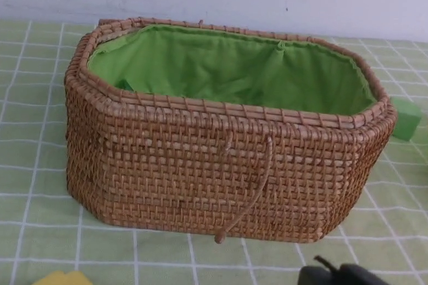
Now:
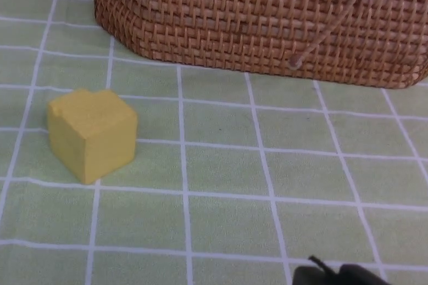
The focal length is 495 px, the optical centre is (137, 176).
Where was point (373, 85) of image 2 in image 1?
[288, 241]
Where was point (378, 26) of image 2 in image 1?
[284, 202]
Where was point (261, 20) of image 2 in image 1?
[195, 199]
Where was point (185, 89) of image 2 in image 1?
[140, 252]
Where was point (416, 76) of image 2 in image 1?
[320, 234]
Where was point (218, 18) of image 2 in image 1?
[162, 198]
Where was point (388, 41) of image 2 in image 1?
[293, 212]
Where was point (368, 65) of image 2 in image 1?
[281, 227]
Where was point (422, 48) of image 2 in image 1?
[320, 215]
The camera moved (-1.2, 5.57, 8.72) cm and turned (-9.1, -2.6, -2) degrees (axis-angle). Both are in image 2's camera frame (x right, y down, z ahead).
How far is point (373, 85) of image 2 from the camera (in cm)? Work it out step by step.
Same point in image 1: (288, 241)
Lens distortion: small
With the camera's turn undone = (288, 241) rotated by (9.1, 2.6, 2) degrees = (310, 168)
Disparity in y = 168 - 85 = 83 px
Pixels from centre = 168 - 176 = -8 px
Depth = (focal length * move down - pixels from centre * move ahead) / disparity = (495 * 5.57 - (-8) * 8.72) / 83 = (2757.15 - (-69.76)) / 83 = 2826.91 / 83 = 34.1 cm
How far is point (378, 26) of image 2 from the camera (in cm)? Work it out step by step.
Same point in image 1: (284, 202)
Lens distortion: small
With the camera's turn undone = (284, 202) rotated by (9.1, 2.6, 2) degrees = (310, 129)
Disparity in y = 129 - 26 = 103 px
Pixels from centre = 129 - 176 = -47 px
Depth = (focal length * move down - pixels from centre * move ahead) / disparity = (495 * 5.57 - (-47) * 8.72) / 103 = (2757.15 - (-409.84)) / 103 = 3166.99 / 103 = 30.7 cm
